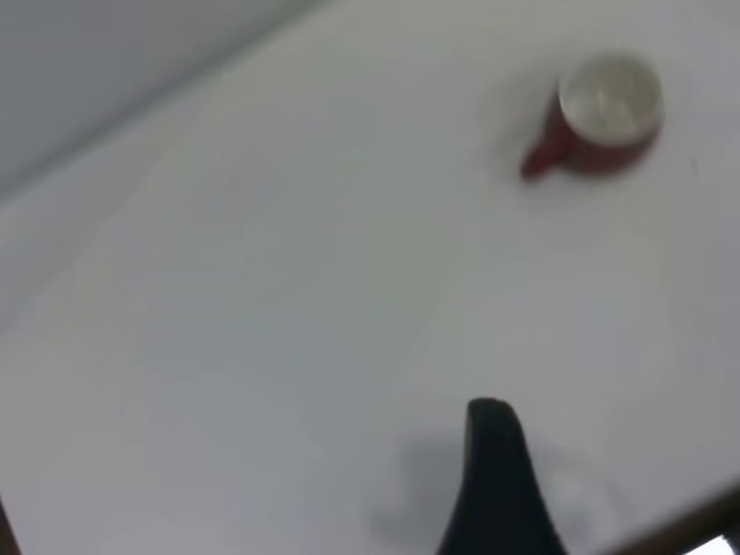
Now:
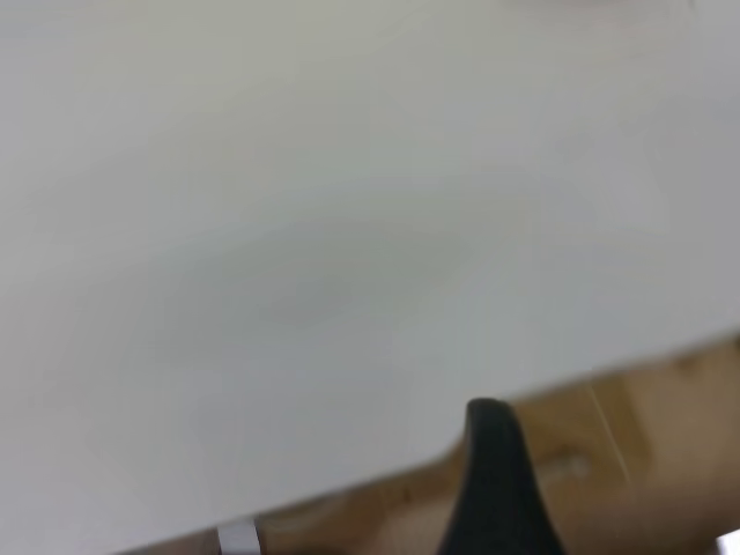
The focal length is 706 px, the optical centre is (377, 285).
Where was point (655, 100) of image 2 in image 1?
[677, 275]
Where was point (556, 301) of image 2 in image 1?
[638, 481]
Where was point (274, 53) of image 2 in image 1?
[349, 315]
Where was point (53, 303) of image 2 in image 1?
out of view
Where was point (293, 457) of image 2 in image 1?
out of view
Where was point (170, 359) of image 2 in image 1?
out of view
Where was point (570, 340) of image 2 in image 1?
[658, 513]
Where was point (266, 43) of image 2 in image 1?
[339, 308]
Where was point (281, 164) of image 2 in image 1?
[382, 413]
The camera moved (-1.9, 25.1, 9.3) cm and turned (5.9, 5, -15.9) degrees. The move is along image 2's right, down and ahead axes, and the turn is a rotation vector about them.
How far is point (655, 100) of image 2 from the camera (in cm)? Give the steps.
In image 1: (677, 275)
Lens distortion: small
Corrected for the turn = (677, 275) rotated by (-5.9, -5, 15.9) degrees = (592, 419)
Disparity in y = 419 − 100 = 319 px
Pixels from centre = 419 − 285 = 134 px
Depth = (focal length × move down − pixels from centre × move ahead) / disparity = (706 × 25.1 − 134 × 9.3) / 319 = (17720.6 − 1246.2) / 319 = 16474.4 / 319 = 51.6 cm
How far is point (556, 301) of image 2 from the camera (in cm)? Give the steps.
In image 1: (638, 481)
Lens distortion: small
Corrected for the turn = (638, 481) rotated by (-5.9, -5, 15.9) degrees = (506, 613)
Disparity in y = 613 − 301 = 312 px
Pixels from centre = 613 − 285 = 328 px
Depth = (focal length × move down − pixels from centre × move ahead) / disparity = (706 × 25.1 − 328 × 9.3) / 312 = (17720.6 − 3050.4) / 312 = 14670.2 / 312 = 47.0 cm
